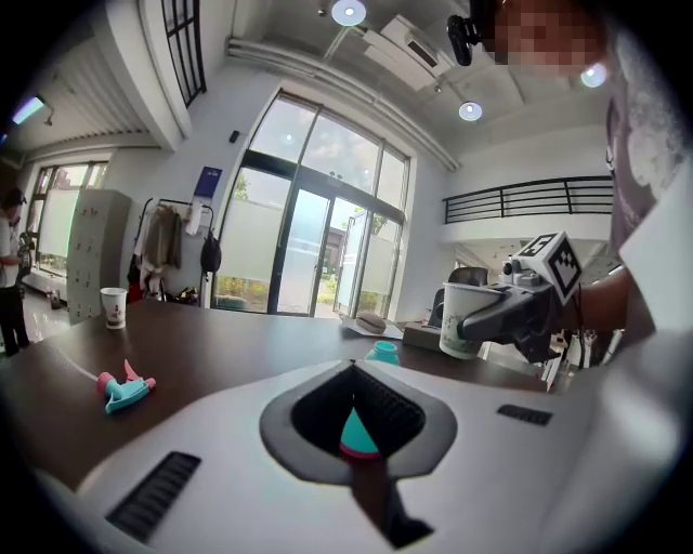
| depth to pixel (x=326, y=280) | 128.1 in |
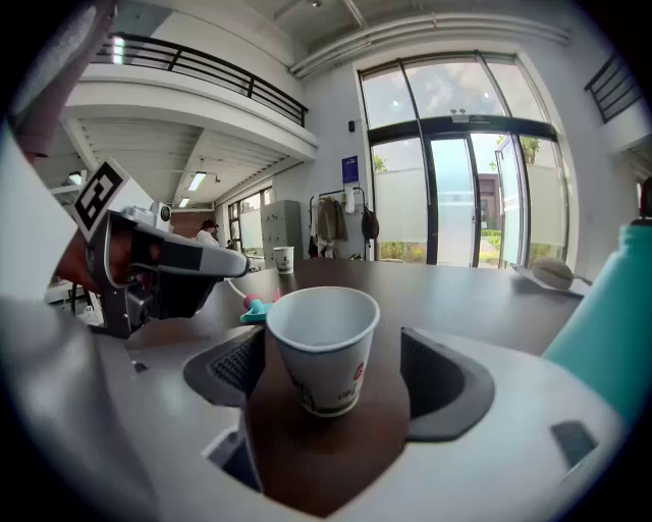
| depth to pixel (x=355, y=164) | 91.9 in |
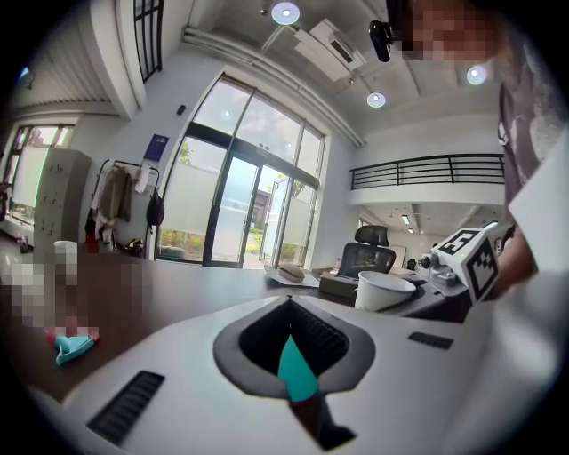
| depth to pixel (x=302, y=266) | 145.0 in |
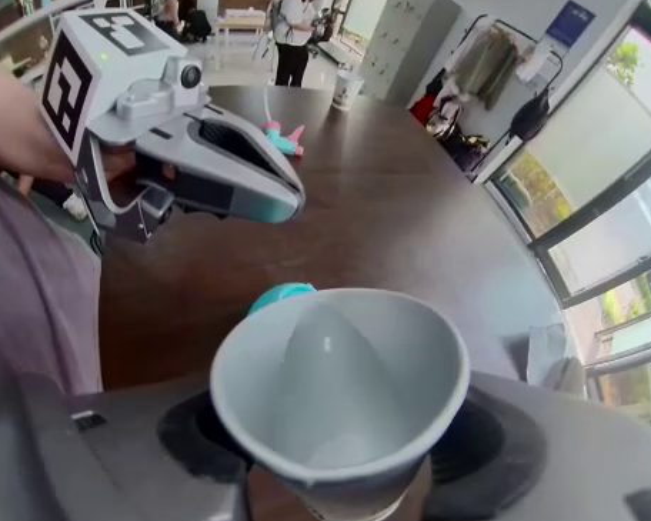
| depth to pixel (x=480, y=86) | 53.4 in |
